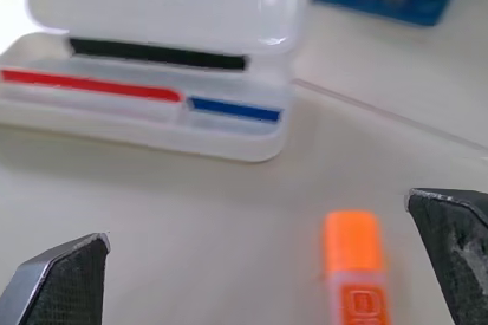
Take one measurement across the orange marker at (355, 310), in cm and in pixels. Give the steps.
Real size: about 2.2 cm
Endpoints: (332, 313), (386, 308)
Apparent size = sqrt((386 - 332)^2 + (313 - 308)^2) = 54 px
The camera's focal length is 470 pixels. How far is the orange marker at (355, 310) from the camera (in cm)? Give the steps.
Distance from the camera = focal length * real size / apparent size = 470 * 2.2 / 54 = 19.1 cm
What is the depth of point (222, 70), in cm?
29.6
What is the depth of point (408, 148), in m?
0.274
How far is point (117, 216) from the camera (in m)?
0.225
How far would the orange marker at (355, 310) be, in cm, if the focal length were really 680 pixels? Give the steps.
Distance from the camera = focal length * real size / apparent size = 680 * 2.2 / 54 = 27.7 cm
